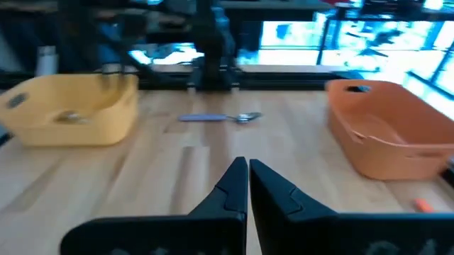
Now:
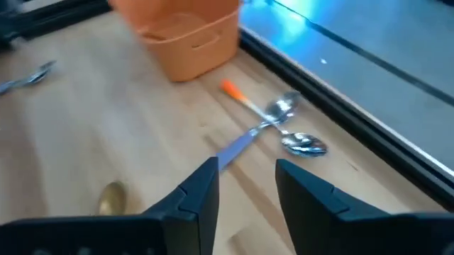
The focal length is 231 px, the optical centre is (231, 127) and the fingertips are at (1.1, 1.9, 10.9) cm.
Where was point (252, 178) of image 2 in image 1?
out of view
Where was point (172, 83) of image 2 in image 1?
[359, 175]
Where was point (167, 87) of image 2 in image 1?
[353, 176]
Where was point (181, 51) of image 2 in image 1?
[394, 155]
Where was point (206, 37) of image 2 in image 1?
[422, 154]
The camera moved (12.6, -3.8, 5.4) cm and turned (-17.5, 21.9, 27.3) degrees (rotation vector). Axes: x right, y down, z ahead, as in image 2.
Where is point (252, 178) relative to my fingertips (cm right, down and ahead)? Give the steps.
Same point in image 1: out of view, so can't triangulate
Depth by eye ≈ 24.6 cm
Right of the camera = (x - centre x) · depth / focal length = (252 - 231) · 24.6 / 231 = 2.2 cm
Down from the camera = (y - centre y) · depth / focal length = (178 - 127) · 24.6 / 231 = 5.4 cm
Offset = (right, down, depth) - fingertips = (2.2, 5.4, 24.6) - (1.1, 1.9, 10.9) = (1.1, 3.5, 13.7) cm
Would closing now pinch that exact spot? no
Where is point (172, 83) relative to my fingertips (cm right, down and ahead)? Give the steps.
Same point in image 1: (359, 175)
Lens distortion: small
Without the rotation = (359, 175) rotated by (17.5, -21.9, -27.3) degrees = (254, 66)
Disparity in x = 254 - 172 = 82 px
Pixels from centre = 254 - 231 = 23 px
Depth = (focal length · move right - pixels from centre · move ahead) / disparity = (231 · 12.6 - 23 · 5.4) / 82 = (2910.6 - 124.2) / 82 = 2786.4 / 82 = 34.0 cm
Right of the camera = (x - centre x) · depth / focal length = (172 - 231) · 34.0 / 231 = -8.7 cm
Down from the camera = (y - centre y) · depth / focal length = (83 - 127) · 34.0 / 231 = -6.5 cm
Offset = (right, down, depth) - fingertips = (-8.7, -6.5, 34.0) - (1.1, 1.9, 10.9) = (-9.8, -8.4, 23.1) cm
Would closing now pinch that exact spot? no
